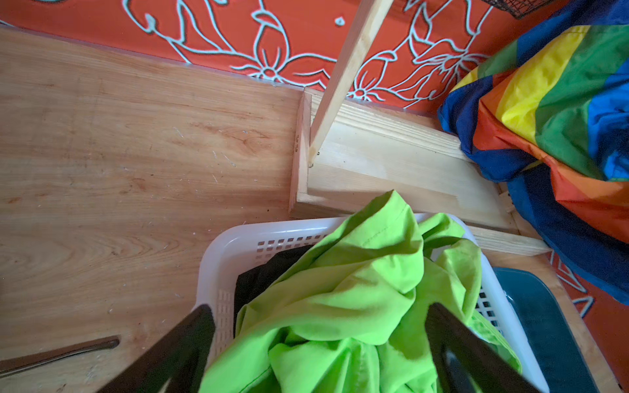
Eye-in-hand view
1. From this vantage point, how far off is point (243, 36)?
41.9 cm
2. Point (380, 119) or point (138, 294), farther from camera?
point (380, 119)
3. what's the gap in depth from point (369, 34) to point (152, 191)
8.0 cm
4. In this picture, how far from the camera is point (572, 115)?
35.5 cm
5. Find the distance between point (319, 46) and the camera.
45.4 cm
